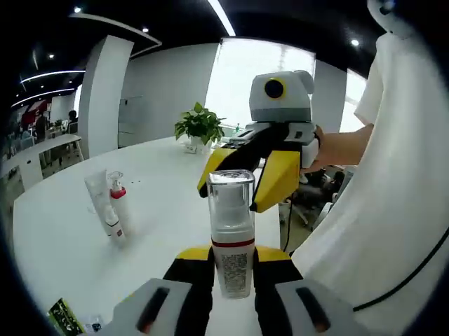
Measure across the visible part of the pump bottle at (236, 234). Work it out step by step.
Real span ≈ 2.8 cm
Endpoints: (211, 234), (255, 234)
Span in the image = 255 − 211 = 44 px
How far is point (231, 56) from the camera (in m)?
1.931
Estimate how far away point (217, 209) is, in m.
0.088
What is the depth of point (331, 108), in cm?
185.5
